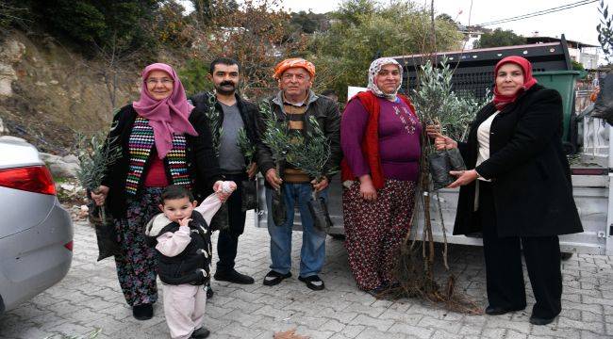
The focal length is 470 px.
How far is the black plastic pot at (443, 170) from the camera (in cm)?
317.8
